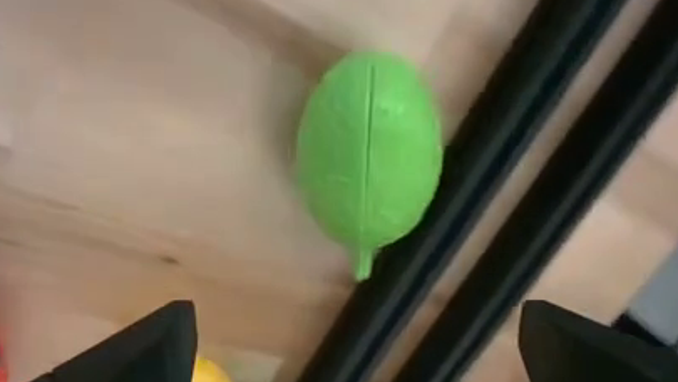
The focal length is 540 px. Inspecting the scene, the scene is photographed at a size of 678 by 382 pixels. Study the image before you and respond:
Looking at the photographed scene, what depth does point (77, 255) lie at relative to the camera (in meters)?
0.19

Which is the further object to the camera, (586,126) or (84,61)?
(586,126)

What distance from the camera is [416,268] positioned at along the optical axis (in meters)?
0.23

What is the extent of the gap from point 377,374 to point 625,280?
0.16 metres

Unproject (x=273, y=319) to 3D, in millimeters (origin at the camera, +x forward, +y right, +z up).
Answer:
(237, -29, -56)

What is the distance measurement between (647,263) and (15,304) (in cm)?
31.8

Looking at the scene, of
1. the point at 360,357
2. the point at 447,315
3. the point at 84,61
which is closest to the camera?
the point at 84,61

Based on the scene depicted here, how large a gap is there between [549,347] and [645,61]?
0.590ft

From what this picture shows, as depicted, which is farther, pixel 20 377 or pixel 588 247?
pixel 588 247

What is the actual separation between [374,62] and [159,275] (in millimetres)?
113

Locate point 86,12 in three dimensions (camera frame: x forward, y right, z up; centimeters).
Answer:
(16.1, -7.4, 5.2)

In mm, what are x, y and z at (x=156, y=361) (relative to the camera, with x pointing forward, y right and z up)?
(79, -27, -25)

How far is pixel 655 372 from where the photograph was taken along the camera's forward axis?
7.5 centimetres

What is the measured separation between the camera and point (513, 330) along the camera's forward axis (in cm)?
30.1

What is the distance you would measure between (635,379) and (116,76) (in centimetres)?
15.9

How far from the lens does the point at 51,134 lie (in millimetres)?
171

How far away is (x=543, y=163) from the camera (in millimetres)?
251

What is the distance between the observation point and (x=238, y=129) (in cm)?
19.4

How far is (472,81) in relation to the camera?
221 millimetres

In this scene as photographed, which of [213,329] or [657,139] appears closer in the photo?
[213,329]

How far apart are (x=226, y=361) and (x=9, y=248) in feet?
0.33

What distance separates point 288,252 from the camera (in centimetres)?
22.4

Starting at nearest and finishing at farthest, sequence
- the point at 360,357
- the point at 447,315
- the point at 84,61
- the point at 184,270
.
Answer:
1. the point at 84,61
2. the point at 184,270
3. the point at 360,357
4. the point at 447,315
